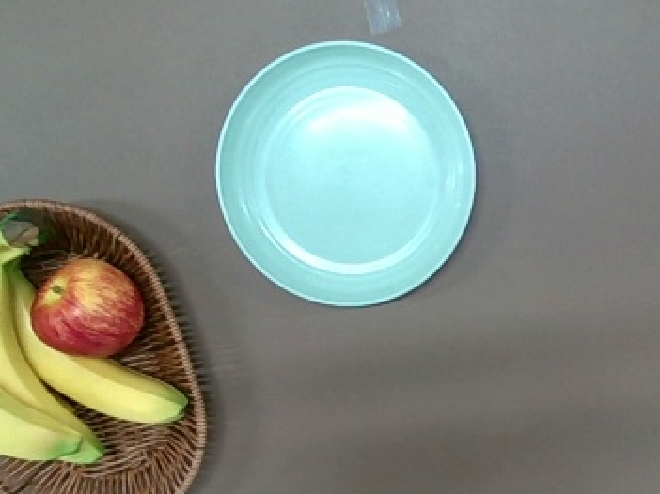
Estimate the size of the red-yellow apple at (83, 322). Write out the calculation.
Actual size ~ 7.3 cm
Opposite edges: (71, 354), (107, 264)
Size in pixels = sqrt((107 - 71)**2 + (354 - 264)**2) = 97 px
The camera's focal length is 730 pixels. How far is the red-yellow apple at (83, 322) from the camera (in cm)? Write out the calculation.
Distance = focal length * actual size / size in pixels = 730 * 7.3 / 97 = 54.9 cm
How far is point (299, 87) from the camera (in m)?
0.550
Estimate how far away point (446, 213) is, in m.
0.561
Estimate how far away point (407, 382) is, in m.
0.602
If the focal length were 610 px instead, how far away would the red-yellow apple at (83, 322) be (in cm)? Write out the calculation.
Distance = focal length * actual size / size in pixels = 610 * 7.3 / 97 = 45.9 cm
